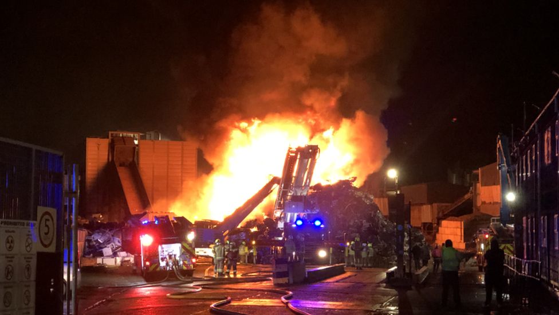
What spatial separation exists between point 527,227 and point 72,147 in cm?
3773

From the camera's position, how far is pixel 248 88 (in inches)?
1647

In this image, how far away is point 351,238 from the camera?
32281 mm

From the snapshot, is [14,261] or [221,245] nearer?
[14,261]

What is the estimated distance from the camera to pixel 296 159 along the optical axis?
105ft

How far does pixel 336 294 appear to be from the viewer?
645 inches

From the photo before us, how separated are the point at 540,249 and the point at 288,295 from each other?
809cm

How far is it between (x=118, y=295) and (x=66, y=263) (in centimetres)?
793

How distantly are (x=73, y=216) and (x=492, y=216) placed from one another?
42.8 meters

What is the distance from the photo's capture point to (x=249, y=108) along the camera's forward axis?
41.6 meters

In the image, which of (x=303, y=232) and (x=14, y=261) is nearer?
(x=14, y=261)

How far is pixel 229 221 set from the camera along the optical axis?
32.1 meters

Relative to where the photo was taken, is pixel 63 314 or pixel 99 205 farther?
pixel 99 205

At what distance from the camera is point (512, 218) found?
26.0 meters

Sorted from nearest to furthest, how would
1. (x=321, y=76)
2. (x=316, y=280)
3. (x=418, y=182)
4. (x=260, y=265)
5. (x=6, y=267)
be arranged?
(x=6, y=267), (x=316, y=280), (x=260, y=265), (x=321, y=76), (x=418, y=182)

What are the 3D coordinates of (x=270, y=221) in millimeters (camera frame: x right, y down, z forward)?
(-490, 3542, 34125)

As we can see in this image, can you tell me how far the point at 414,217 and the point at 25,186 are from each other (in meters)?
54.1

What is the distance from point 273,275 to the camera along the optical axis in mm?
19203

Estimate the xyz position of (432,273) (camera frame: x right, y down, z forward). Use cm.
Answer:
(616, 467, 2494)

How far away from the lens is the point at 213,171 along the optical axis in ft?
147

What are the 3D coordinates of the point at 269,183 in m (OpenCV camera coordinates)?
(-0.55, 1.41, 33.81)

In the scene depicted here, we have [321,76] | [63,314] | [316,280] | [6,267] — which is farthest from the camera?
[321,76]

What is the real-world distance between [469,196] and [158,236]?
39898 mm
